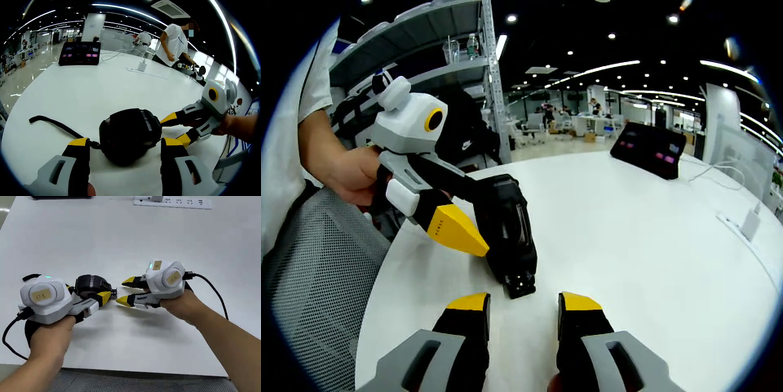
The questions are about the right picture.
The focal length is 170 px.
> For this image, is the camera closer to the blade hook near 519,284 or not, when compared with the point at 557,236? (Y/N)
Y.
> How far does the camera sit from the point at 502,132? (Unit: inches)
35.7 in.
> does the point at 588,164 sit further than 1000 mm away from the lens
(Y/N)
N.
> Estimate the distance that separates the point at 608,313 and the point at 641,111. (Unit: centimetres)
596.2 cm.
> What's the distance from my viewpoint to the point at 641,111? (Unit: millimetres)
3808 mm.
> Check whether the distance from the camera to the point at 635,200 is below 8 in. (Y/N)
N.
